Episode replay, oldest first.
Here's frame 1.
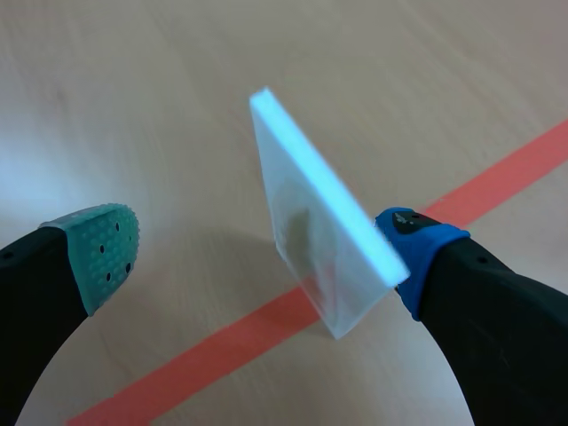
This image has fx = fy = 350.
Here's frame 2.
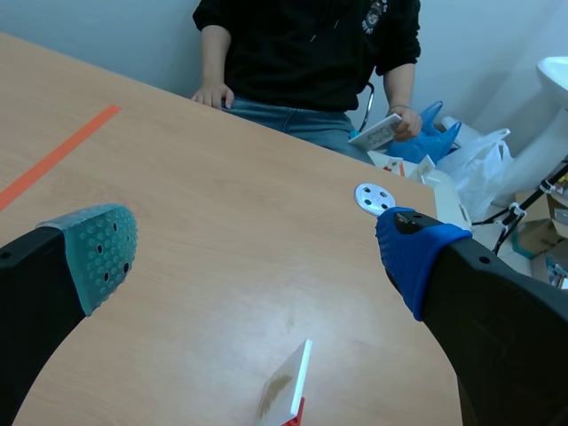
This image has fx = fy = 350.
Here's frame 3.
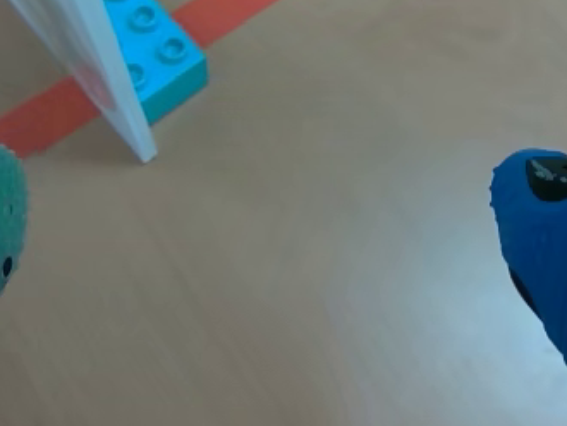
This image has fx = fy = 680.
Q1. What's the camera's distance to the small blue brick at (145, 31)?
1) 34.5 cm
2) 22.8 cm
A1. 2)

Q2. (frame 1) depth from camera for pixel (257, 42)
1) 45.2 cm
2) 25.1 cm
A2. 2)

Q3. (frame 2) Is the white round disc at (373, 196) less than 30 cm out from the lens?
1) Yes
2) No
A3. 2)

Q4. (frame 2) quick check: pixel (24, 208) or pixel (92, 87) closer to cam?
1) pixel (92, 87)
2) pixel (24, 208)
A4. 2)

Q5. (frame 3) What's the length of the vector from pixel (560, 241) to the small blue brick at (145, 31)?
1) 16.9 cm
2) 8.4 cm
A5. 1)

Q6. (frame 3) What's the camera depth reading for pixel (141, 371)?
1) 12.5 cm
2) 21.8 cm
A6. 2)

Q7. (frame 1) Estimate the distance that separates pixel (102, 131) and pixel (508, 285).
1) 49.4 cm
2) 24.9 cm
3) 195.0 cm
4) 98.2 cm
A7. 2)

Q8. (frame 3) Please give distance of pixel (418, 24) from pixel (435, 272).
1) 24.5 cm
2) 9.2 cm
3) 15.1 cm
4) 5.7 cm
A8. 2)

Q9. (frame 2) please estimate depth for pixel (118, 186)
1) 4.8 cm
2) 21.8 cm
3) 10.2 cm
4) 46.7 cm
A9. 4)

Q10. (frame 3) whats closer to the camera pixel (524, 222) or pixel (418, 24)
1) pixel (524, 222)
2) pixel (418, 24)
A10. 1)

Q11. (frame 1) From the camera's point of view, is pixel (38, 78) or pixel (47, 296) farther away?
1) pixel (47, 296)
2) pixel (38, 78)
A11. 2)

